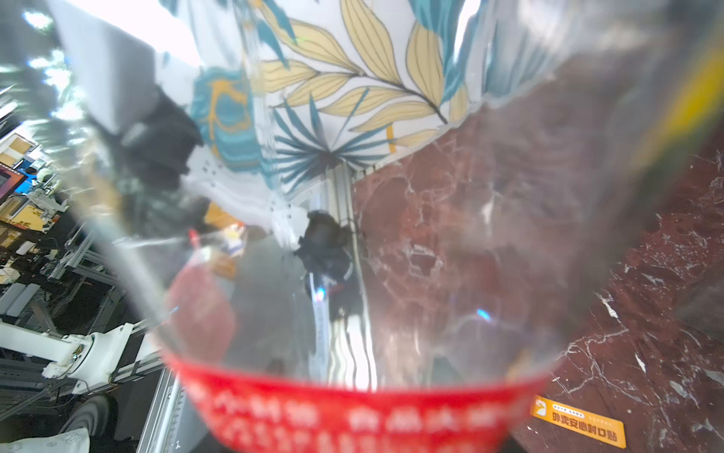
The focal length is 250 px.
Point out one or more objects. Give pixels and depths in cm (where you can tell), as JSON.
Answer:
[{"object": "bottle", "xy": [391, 234]}, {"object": "orange sticker", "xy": [577, 421], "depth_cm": 27.0}, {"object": "red label", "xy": [353, 416], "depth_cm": 22.1}]

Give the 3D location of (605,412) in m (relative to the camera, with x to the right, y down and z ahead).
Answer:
(0.262, 0.184, 0.265)

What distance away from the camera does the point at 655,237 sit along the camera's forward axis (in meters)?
0.314

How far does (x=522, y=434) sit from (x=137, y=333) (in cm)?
98.7

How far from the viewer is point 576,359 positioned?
295 millimetres

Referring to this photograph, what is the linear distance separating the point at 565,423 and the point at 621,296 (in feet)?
0.504

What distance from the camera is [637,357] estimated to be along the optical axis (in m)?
0.273

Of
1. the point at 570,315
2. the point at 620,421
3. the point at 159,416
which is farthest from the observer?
the point at 159,416

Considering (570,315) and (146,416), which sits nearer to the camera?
(570,315)

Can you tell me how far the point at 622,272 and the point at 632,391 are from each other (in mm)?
125

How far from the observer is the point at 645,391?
0.259 metres

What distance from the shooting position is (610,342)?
288 mm

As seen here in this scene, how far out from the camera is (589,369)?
28.6 cm

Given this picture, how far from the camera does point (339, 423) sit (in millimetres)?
64

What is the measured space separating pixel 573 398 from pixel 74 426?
153.0cm

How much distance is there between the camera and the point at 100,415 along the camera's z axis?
905mm

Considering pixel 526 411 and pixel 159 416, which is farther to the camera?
pixel 159 416

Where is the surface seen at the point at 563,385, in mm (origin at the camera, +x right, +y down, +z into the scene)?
(238, 172, 290)
